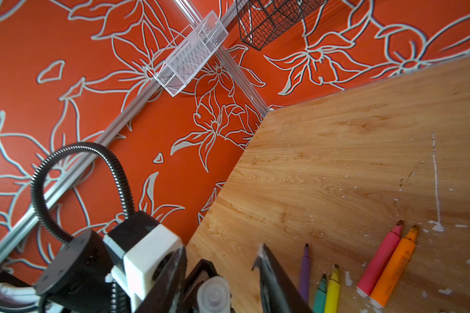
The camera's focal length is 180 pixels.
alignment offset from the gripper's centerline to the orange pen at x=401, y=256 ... 0.252 m right, 0.143 m down
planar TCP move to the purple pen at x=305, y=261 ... 0.156 m right, 0.226 m down
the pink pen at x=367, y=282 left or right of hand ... right
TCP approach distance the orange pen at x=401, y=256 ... 0.098 m
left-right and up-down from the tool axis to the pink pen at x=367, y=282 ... 0.210 m right, 0.182 m down
